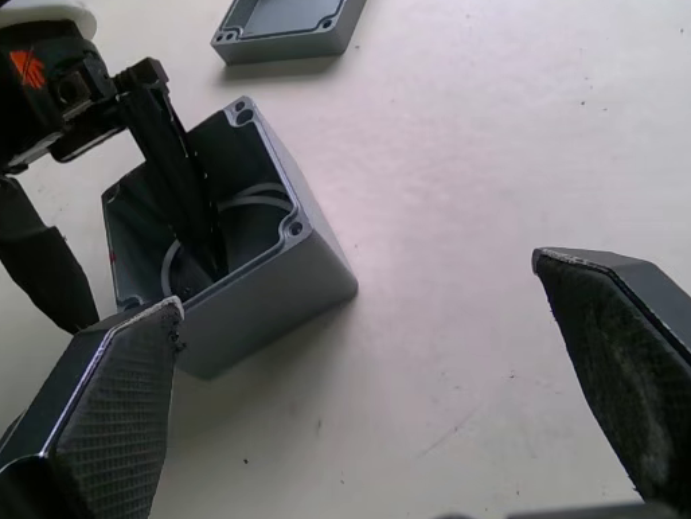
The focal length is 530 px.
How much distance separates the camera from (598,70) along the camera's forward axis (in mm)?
209

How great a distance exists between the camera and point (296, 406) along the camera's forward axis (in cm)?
18.2

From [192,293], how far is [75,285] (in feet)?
0.146

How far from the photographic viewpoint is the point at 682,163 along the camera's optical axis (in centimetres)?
17.8

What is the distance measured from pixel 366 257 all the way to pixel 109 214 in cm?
10.3

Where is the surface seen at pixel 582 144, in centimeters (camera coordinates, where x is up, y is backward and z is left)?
(4.2, -19.4, -8.6)

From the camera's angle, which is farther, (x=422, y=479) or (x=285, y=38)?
(x=285, y=38)

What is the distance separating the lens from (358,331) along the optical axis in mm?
188

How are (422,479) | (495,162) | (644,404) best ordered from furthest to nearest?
(495,162)
(422,479)
(644,404)

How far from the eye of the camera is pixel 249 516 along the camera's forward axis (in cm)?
16.8

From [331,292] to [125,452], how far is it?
12.1 centimetres

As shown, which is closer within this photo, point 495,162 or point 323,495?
point 323,495

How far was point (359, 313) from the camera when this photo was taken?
19.1 centimetres

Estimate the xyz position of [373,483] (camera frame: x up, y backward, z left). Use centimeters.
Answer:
(-6.9, -16.1, -0.8)

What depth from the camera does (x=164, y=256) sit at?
8.63 inches

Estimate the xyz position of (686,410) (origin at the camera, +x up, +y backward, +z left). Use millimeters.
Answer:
(-18, -63, -40)

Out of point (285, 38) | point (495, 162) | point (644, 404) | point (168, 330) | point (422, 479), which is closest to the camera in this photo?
point (644, 404)

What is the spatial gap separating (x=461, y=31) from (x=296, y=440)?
0.194m

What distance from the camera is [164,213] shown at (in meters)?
0.193

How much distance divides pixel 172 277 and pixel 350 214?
7.7 cm

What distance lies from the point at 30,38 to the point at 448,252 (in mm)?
153

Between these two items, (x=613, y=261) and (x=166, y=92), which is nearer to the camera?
(x=613, y=261)

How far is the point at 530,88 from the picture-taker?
21.7 centimetres
